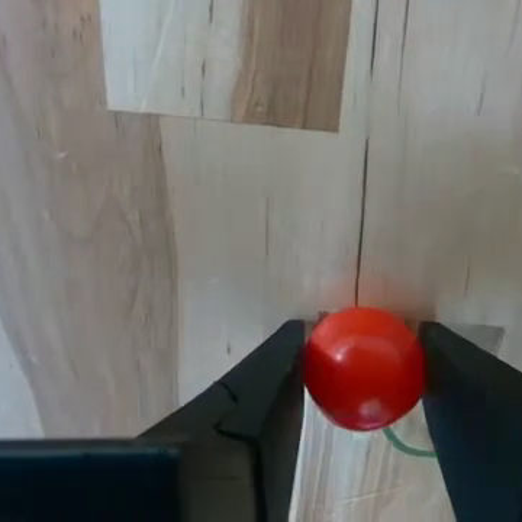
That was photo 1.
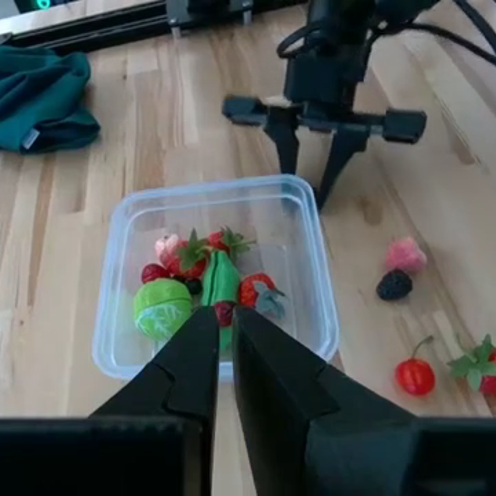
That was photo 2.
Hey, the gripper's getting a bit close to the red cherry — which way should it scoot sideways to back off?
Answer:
left
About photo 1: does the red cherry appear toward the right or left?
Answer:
right
